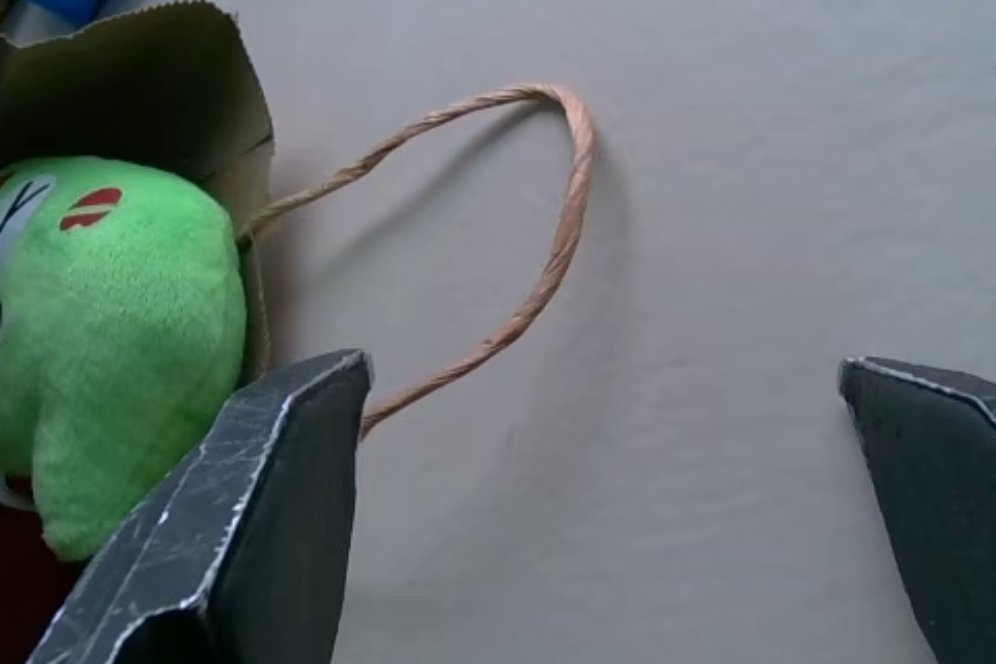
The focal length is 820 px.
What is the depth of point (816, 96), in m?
0.125
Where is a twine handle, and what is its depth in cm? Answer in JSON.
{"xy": [523, 92], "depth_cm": 16.2}
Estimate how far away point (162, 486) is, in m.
0.067
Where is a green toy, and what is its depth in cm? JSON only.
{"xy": [67, 345], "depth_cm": 16.3}
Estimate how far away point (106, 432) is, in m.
0.164
